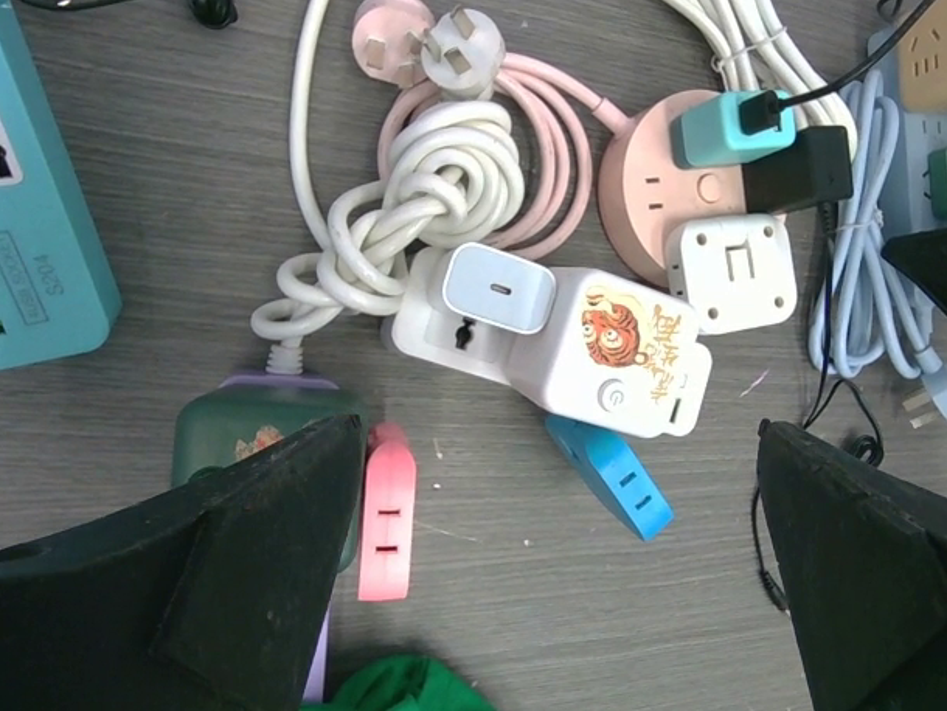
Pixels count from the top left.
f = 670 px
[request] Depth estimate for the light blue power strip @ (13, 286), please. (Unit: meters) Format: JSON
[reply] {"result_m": 0.223}
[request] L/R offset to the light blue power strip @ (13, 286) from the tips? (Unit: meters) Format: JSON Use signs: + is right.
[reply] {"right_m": -0.184}
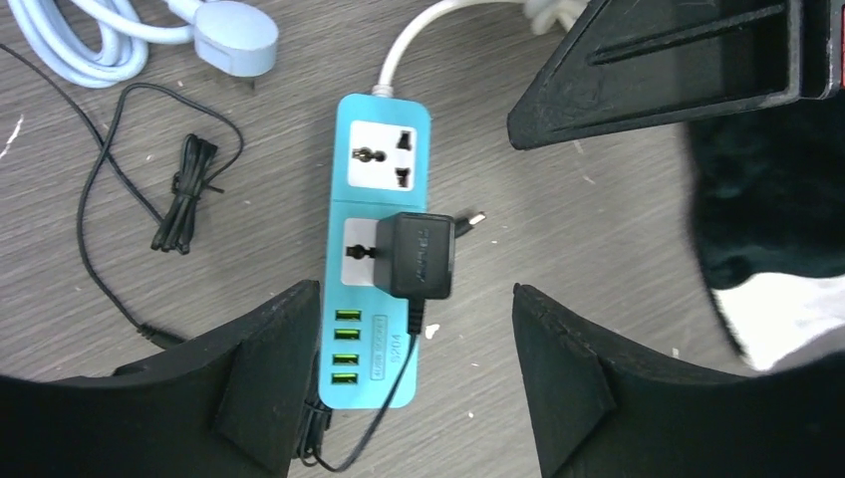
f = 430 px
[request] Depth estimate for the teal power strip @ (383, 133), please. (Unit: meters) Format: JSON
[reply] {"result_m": 0.221}
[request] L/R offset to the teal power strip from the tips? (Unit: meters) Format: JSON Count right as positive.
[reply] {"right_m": -0.018}
